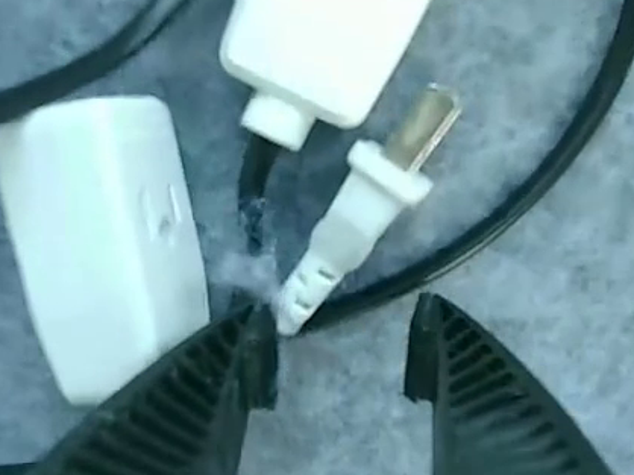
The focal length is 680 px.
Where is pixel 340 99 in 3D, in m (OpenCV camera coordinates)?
(0.004, -0.023, 0.114)

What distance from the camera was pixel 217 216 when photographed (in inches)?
5.27

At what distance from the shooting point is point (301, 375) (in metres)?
0.14

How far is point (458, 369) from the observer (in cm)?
10.6

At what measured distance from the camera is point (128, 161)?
10.9 cm

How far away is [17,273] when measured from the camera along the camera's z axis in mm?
136

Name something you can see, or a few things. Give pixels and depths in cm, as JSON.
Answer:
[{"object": "plain white block", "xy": [103, 232], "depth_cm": 10.6}, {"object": "loose white two-prong plug", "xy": [367, 213], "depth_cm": 11.6}]

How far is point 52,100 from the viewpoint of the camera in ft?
0.36

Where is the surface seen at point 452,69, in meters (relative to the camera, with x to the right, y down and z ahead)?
(0.026, -0.032, 0.130)

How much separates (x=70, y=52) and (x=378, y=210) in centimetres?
6.8

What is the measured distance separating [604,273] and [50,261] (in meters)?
0.10

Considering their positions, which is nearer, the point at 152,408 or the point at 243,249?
the point at 152,408

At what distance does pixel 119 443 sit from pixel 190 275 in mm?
37

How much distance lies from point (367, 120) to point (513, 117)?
0.03 m

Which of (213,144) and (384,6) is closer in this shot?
(384,6)

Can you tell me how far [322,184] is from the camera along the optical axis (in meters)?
0.13

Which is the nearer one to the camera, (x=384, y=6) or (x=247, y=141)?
(x=384, y=6)

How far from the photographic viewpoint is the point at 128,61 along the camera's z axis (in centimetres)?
13.2
